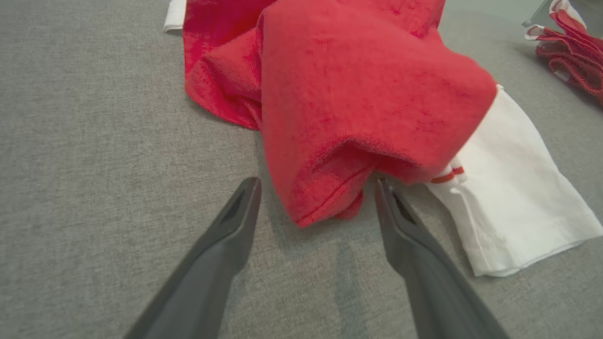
nearest to cam (the spot at (563, 314)|the spot at (197, 251)): the spot at (197, 251)
nearest to cam (the spot at (50, 3)|the spot at (524, 38)): the spot at (50, 3)
nearest to cam (the spot at (52, 129)|the spot at (472, 302)): the spot at (472, 302)
the spot at (576, 262) camera distance: 163 mm
3D dist the spot at (52, 129) to the spot at (50, 3): 141 mm
distance the spot at (472, 302) to the spot at (563, 314): 141 mm
